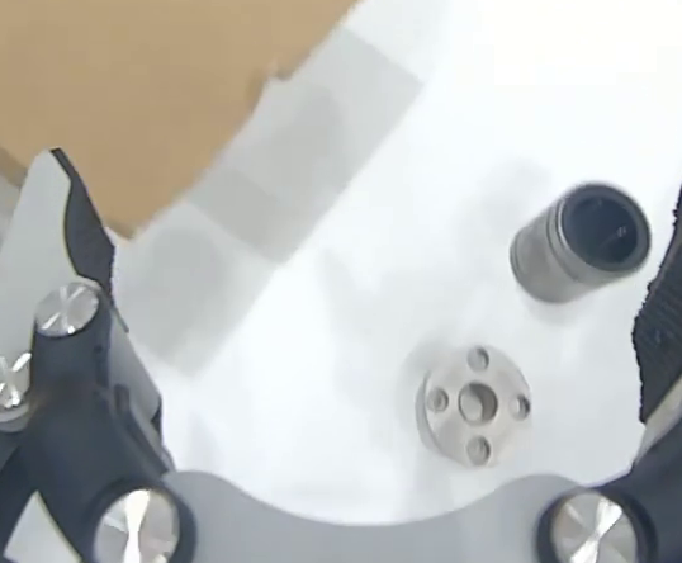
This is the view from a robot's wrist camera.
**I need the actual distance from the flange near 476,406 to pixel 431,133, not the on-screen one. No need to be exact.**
Approximately 6 inches

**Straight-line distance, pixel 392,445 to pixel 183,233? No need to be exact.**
Approximately 6 inches

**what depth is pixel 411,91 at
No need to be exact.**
Approximately 15 inches

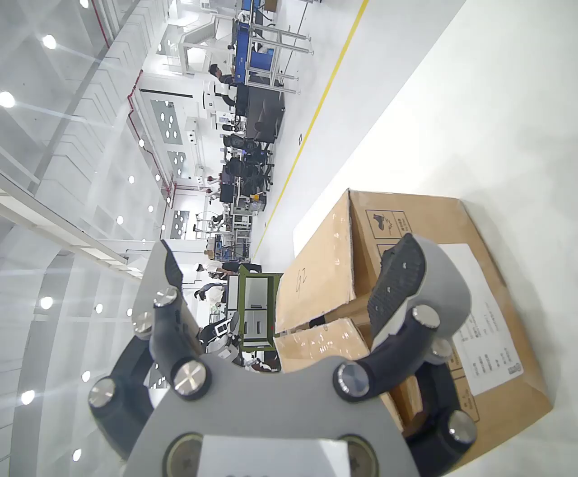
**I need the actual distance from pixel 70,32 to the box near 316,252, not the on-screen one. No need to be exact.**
Approximately 233 inches

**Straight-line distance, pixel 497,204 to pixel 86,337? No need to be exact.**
Approximately 265 inches

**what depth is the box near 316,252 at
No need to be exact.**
Approximately 11 inches

